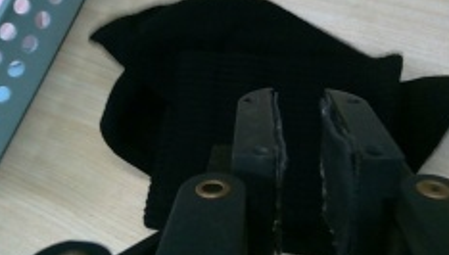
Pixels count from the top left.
Input: Under 9 centimeters from the camera, the black cloth near 221,51? Reply YES or NO.
Output: NO.
Input: Checking: how far is the point at 275,19 from my camera right now? A rough figure will do.
Output: I'd say 20 centimeters.
Input: What margin of depth does the point at 152,154 have over the point at 223,211? A rough figure will do.
Output: Something like 14 centimeters.
Input: what depth is the point at 68,194 at
A rough figure will do.
Output: It's about 23 centimeters away.
Input: From this vantage point, how far off is the point at 0,141? A rough figure will do.
Output: 24 centimeters.
